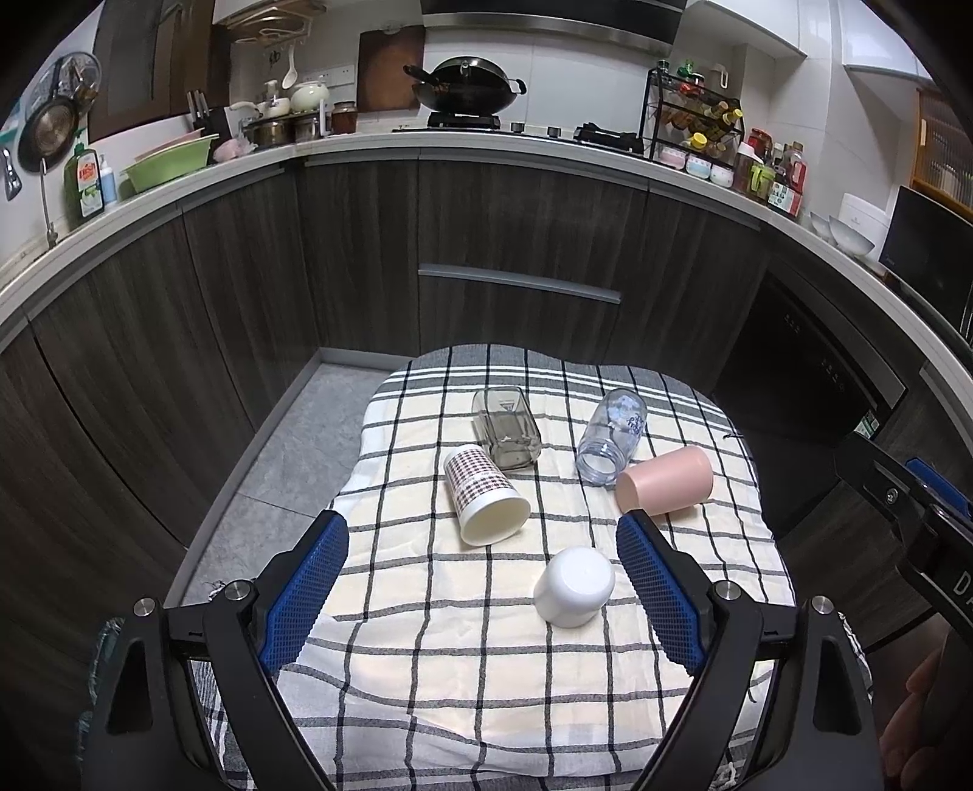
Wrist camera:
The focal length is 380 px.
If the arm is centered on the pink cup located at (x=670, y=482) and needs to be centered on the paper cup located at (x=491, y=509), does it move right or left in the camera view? Left.
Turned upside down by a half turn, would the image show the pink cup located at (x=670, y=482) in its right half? No.
